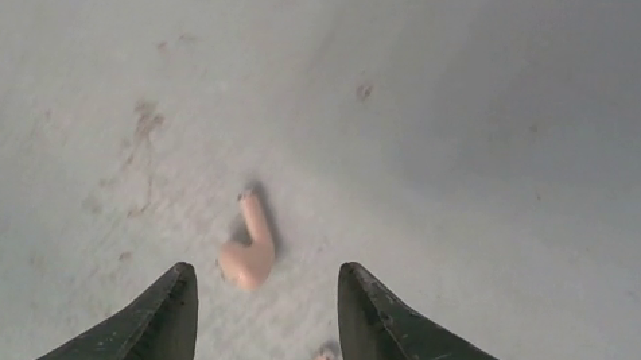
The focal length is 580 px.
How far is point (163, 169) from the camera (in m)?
0.194
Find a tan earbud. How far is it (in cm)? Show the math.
Position in the image: (244, 259)
Opposite edges: (236, 283), (263, 211)
Apparent span = √((263 - 236)² + (283 - 211)²) = 77 px
Physical span ≈ 2.4 cm
Depth = focal length × physical span / apparent span = 580 × 2.4 / 77 = 18.1 cm
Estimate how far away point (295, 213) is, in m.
0.185
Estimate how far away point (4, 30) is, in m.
0.196
